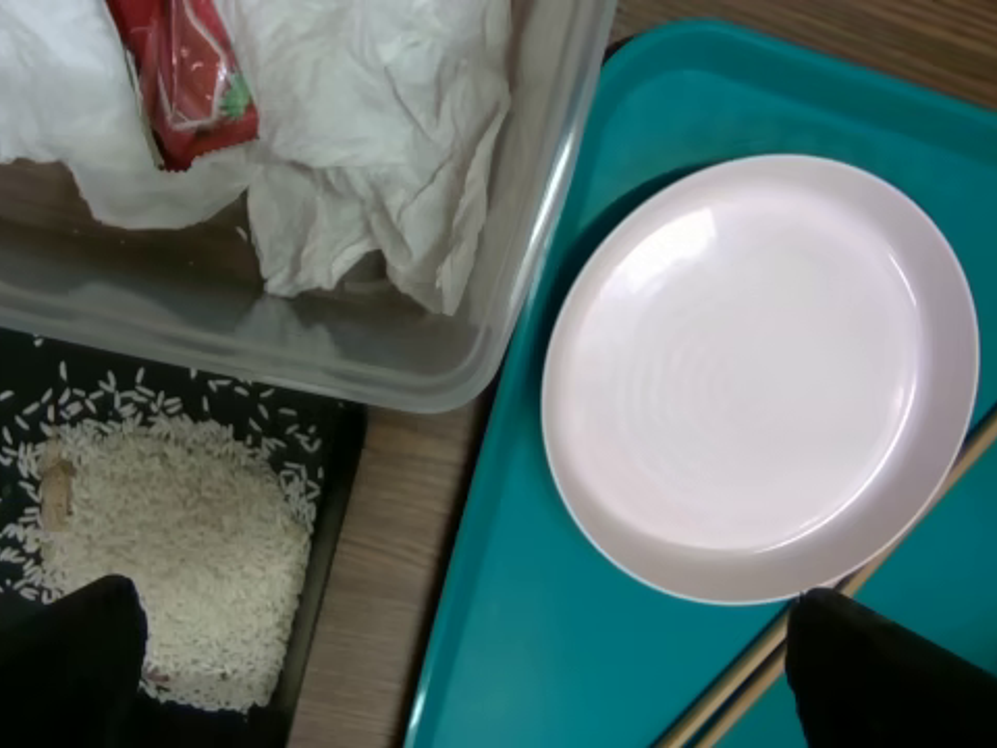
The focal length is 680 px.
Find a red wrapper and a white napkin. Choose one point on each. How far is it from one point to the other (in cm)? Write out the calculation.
Red wrapper: at (202, 115), depth ≈ 21.9 cm
White napkin: at (376, 79), depth ≈ 22.7 cm
Offset across the image ≈ 5.8 cm
Depth offset = 22.7 - 21.9 = 0.8 cm
Total distance = sqrt(offset across the image^2 + depth offset^2) = sqrt(5.8^2 + 0.8^2) = 5.9 cm
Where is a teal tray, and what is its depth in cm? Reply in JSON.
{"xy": [572, 655], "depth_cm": 31.2}
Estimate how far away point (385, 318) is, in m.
0.256
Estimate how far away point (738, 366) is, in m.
0.290
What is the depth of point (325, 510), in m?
0.284
